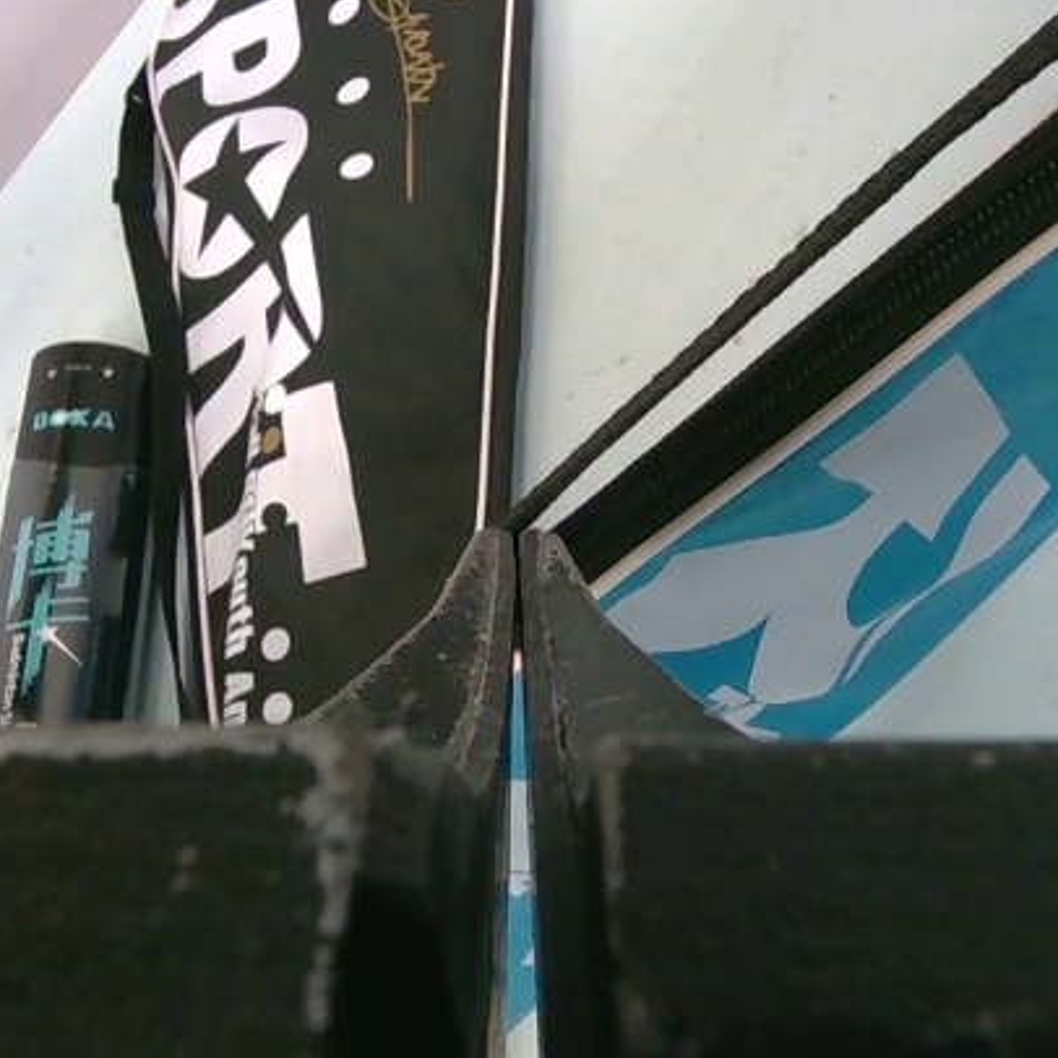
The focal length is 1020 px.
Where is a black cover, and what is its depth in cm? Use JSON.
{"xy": [334, 82], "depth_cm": 51.8}
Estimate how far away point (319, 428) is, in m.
0.417
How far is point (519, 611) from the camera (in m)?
0.113
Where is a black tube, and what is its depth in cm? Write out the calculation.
Position in the image: (61, 626)
Edges: (1, 529), (143, 550)
Span in pixels = √((143 − 1)² + (550 − 529)²) = 144 px
Actual span ≈ 6.0 cm
Depth = focal length × actual span ÷ span in pixels = 1020 × 6.0 ÷ 144 = 42.5 cm
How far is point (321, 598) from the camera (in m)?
0.387
